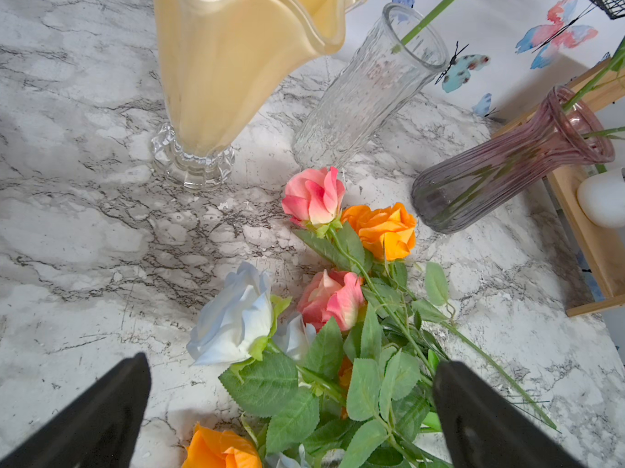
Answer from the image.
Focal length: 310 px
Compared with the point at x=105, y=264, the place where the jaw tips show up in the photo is lower.
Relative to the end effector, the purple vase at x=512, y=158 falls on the right.
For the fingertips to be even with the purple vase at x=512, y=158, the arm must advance 11 inches.
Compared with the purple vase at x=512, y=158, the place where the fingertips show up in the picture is lower.
